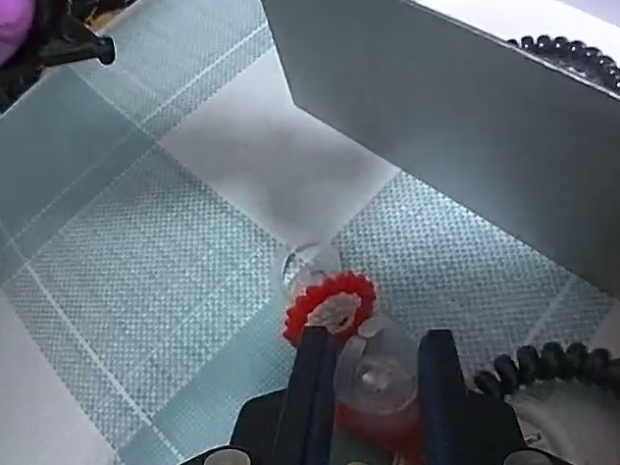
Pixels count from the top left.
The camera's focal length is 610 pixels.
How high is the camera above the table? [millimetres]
137 millimetres

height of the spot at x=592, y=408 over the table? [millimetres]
0 millimetres

